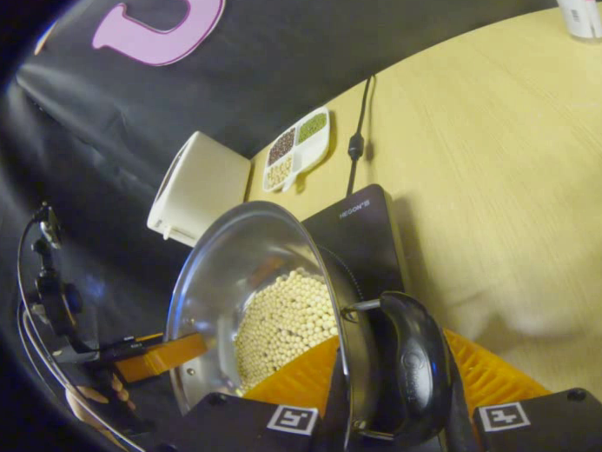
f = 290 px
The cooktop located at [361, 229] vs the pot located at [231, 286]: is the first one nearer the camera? Yep
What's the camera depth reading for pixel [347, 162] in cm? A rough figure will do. About 37 centimeters
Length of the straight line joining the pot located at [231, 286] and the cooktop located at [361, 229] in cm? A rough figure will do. About 16 centimeters
